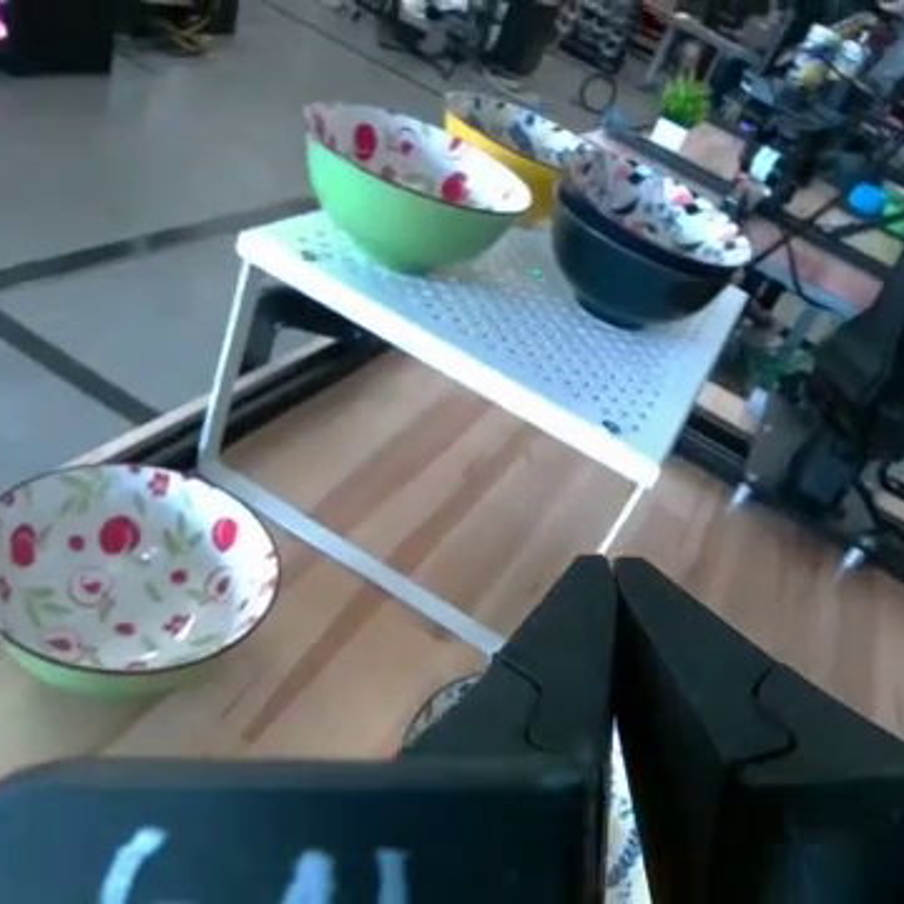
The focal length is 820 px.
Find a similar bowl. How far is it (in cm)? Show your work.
Position in the image: (423, 199)
Edges: (308, 150), (498, 236)
Span in pixels = √((498 − 308)² + (236 − 150)²) = 209 px
True span ≈ 9.5 cm
Distance = focal length × true span ÷ span in pixels = 820 × 9.5 ÷ 209 = 37.3 cm
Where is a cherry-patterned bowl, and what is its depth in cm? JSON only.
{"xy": [121, 561], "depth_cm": 38.3}
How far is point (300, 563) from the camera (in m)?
0.45
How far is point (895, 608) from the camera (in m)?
0.66
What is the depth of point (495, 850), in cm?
3.5
